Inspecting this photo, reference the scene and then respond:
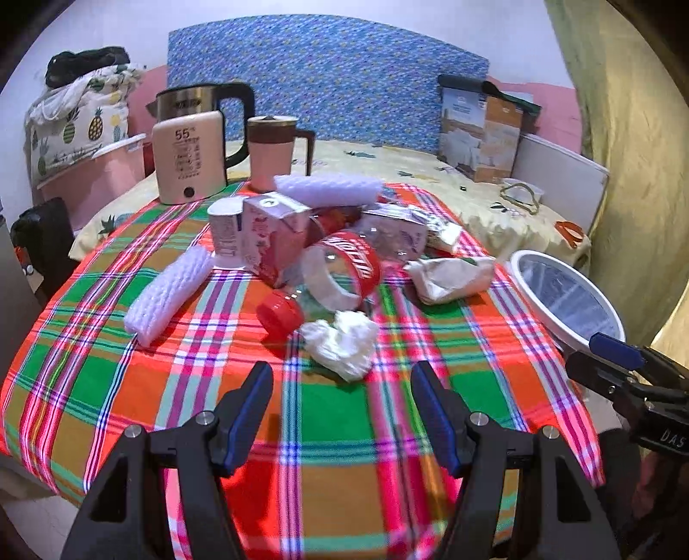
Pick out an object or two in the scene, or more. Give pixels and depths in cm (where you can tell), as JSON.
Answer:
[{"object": "crumpled tissue", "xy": [340, 343], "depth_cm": 15.7}, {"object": "pink carton", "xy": [276, 239], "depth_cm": 20.4}, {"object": "red cap", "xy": [280, 312], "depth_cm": 16.1}, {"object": "clear bottle", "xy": [345, 276]}, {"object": "kettle", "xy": [203, 129], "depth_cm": 33.3}, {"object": "paper bag", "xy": [452, 278], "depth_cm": 22.0}]

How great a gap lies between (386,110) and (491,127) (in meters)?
0.60

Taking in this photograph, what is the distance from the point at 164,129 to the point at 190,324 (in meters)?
0.36

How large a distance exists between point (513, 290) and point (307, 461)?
0.942 feet

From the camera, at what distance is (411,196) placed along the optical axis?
1.570ft

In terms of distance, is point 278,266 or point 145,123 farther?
point 145,123

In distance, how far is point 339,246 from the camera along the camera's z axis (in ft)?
0.62

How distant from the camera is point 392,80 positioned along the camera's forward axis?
1.12m

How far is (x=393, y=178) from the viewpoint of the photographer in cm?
86.3

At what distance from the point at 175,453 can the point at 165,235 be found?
1.054ft

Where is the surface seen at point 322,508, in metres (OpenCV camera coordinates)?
(-0.009, 0.108, 0.104)

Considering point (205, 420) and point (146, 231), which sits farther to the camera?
point (146, 231)

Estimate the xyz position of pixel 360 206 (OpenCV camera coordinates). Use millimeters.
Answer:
(21, -98, 273)

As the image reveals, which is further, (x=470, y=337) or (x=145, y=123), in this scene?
(x=145, y=123)

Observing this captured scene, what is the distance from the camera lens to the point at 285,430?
0.14 meters

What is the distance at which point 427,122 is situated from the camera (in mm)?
1304

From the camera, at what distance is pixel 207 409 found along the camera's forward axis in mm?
138

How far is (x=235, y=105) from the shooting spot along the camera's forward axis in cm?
109.1
